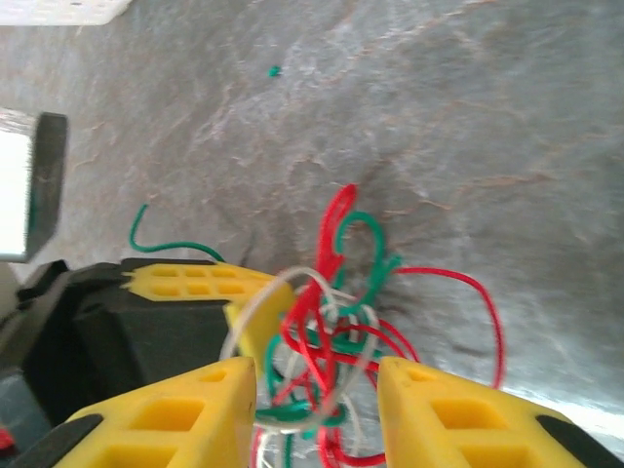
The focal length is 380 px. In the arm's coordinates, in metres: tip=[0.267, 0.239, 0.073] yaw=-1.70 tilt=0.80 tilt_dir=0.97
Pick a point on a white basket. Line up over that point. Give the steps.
White basket: pixel (16, 19)
Where the gripper would land: (425, 315)
Error right in the picture ≈ -0.217 m
Error up in the picture ≈ 0.138 m
Picture right, in the arm's axes = (cos(yaw), sin(yaw)) = (cos(-1.70), sin(-1.70)) = (-0.129, -0.992)
Picture up, in the arm's axes = (-sin(yaw), cos(yaw)) = (0.992, -0.129)
Move = error right × picture right + error up × picture up = -0.217 × (-0.129, -0.992) + 0.138 × (0.992, -0.129) = (0.165, 0.197) m
New position = tip + move = (0.267, 0.239) + (0.165, 0.197) = (0.432, 0.436) m
Distance to move = √(0.165² + 0.197²) = 0.257 m
Lined up already (within 0.02 m)? 0.257 ≥ 0.02, so no
